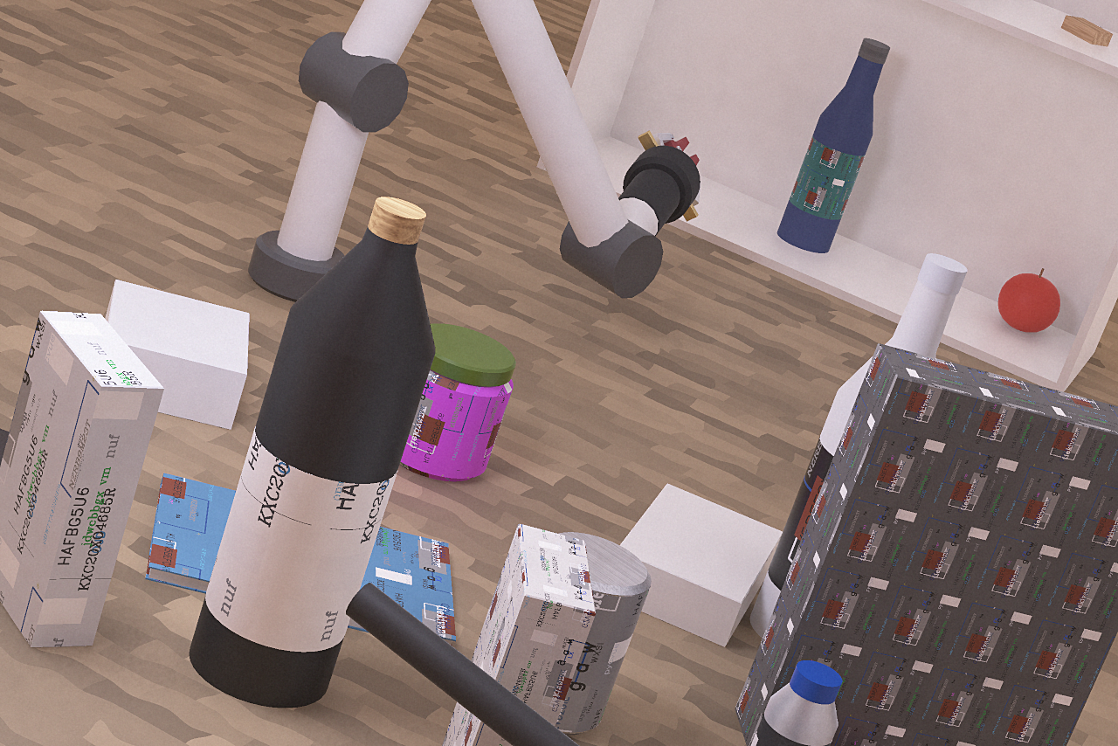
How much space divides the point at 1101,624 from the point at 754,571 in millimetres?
280

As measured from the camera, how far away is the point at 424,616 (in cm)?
163.3

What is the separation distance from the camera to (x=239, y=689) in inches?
58.31

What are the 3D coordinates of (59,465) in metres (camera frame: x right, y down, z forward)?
(-0.290, 0.053, 1.440)

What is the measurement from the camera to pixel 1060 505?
1.571m

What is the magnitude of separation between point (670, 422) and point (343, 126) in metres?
0.373

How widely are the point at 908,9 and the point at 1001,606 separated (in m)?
1.216

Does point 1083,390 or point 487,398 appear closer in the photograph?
point 487,398

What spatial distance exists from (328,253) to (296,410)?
699 millimetres

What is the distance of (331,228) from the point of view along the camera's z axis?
82.47 inches

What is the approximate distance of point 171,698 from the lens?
4.793 ft

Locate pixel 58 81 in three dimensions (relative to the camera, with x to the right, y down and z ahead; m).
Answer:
(-0.492, -0.286, 2.434)

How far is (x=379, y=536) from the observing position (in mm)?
1719

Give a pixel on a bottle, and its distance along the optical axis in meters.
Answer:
[802, 709], 1.530 meters

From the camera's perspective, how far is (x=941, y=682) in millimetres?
1615

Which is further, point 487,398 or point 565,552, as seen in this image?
point 487,398

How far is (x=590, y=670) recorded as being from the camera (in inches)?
60.81

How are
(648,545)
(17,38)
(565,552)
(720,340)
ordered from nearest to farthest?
(565,552) < (648,545) < (720,340) < (17,38)
